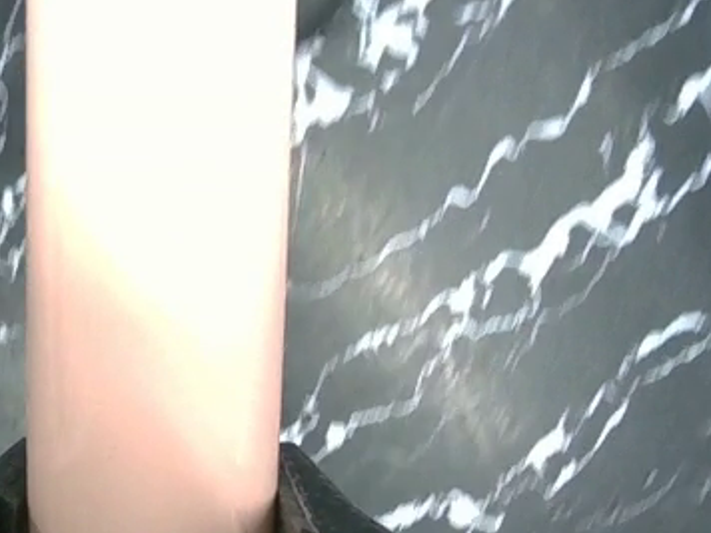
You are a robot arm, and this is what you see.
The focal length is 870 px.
<question>Looking at this photo, what's the depth of pixel <10, 30>?
A) 81.7 inches
B) 12.0 inches
C) 43.1 inches
D) 22.8 inches</question>
<answer>B</answer>
<question>Looking at this photo, what's the depth of pixel <676, 172>?
A) 6.6 inches
B) 3.3 inches
C) 13.5 inches
D) 1.6 inches</question>
<answer>C</answer>
<question>Looking at this photo, what's the depth of pixel <688, 450>?
A) 28.4 inches
B) 124.9 inches
C) 59.6 inches
D) 13.5 inches</question>
<answer>D</answer>
<question>Looking at this photo, what's the depth of pixel <468, 14>?
A) 13.0 inches
B) 8.1 inches</question>
<answer>A</answer>
<question>Looking at this photo, what's the depth of pixel <410, 306>?
A) 12.9 inches
B) 7.5 inches
C) 4.3 inches
D) 22.3 inches</question>
<answer>A</answer>
<question>Looking at this photo, what's the depth of pixel <412, 40>?
A) 12.9 inches
B) 23.4 inches
C) 7.1 inches</question>
<answer>A</answer>
<question>Need depth of pixel <180, 430> from the camera.
A) 3.8 inches
B) 1.2 inches
C) 0.7 inches
D) 2.2 inches</question>
<answer>A</answer>
